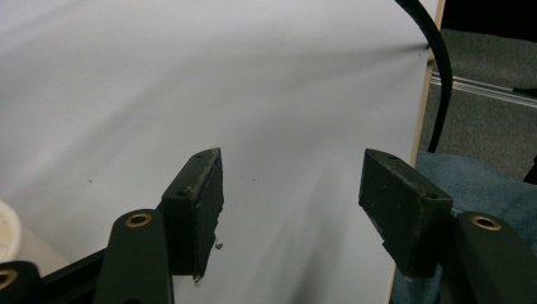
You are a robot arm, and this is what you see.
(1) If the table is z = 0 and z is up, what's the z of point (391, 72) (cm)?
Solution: about 0.0 cm
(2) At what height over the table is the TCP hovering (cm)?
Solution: about 4.5 cm
